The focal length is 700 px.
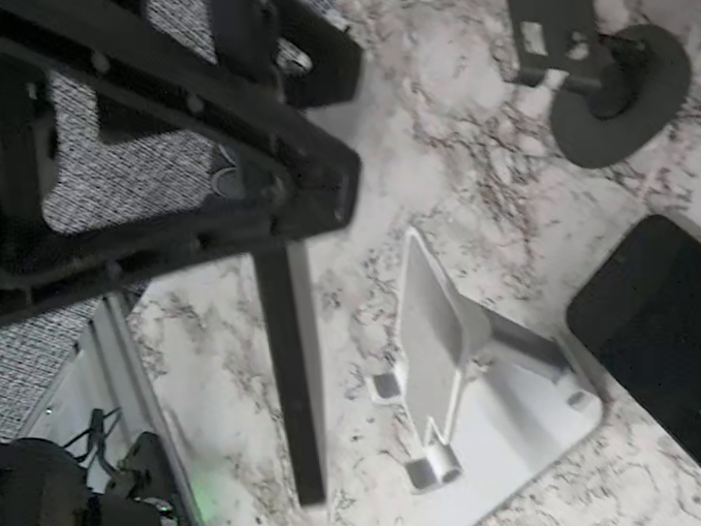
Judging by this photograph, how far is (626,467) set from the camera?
30.7cm

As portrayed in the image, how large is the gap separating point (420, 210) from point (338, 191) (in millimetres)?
333

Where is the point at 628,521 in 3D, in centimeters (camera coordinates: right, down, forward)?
(12.8, 11.1, 29.5)

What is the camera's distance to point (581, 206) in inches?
15.16

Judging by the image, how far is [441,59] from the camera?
52.9cm

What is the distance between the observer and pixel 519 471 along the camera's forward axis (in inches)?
13.48

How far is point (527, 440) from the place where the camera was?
13.61 inches

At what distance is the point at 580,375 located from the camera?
0.326m

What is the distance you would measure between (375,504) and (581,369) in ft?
0.496

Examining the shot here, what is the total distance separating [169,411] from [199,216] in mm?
493

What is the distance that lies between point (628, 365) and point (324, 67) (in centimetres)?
21.3

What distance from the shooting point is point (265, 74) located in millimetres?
144

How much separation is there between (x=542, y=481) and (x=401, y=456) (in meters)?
0.098

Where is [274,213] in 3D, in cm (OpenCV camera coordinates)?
(-1.5, -0.9, 14.8)

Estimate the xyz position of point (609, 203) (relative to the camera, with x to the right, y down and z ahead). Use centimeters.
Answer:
(14.5, -3.0, 37.3)

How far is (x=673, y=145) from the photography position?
0.359 m

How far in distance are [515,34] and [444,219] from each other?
12.3cm

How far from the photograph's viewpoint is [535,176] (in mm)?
419
